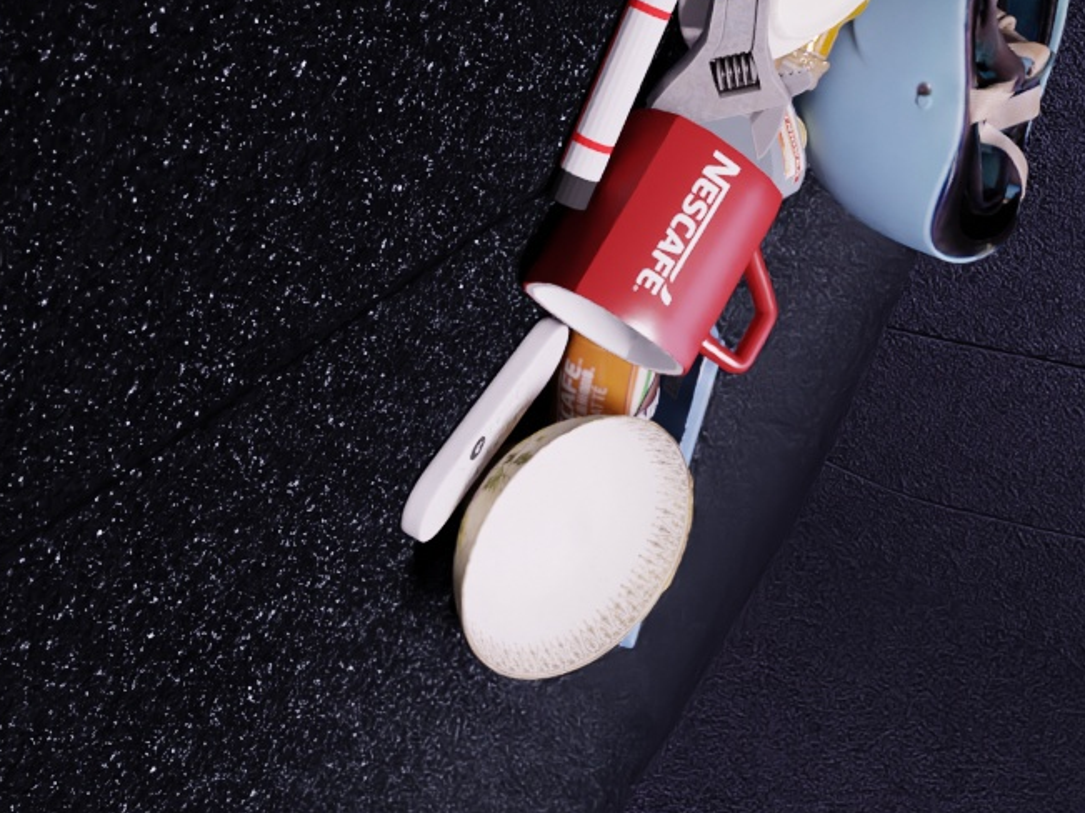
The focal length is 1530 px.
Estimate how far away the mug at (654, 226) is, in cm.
72.5
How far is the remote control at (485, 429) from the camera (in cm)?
75.1
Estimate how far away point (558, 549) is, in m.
0.76
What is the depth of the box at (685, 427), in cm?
99.5
